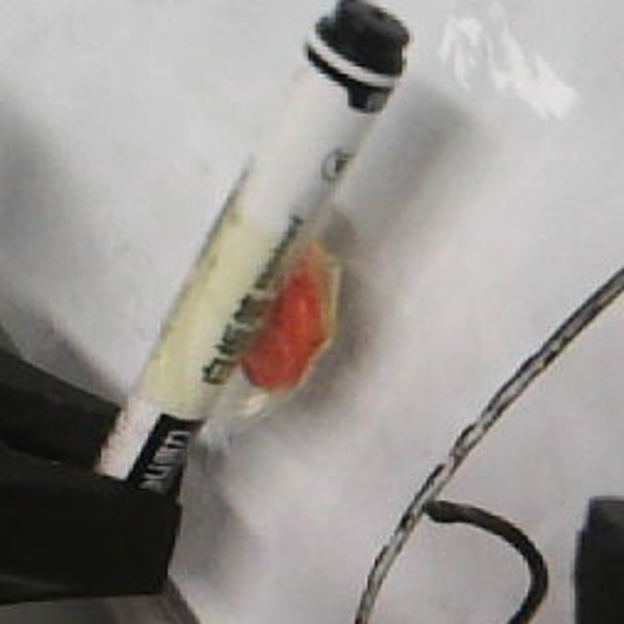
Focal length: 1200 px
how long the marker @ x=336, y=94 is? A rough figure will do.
about 10 centimeters
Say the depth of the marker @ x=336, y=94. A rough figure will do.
about 20 centimeters
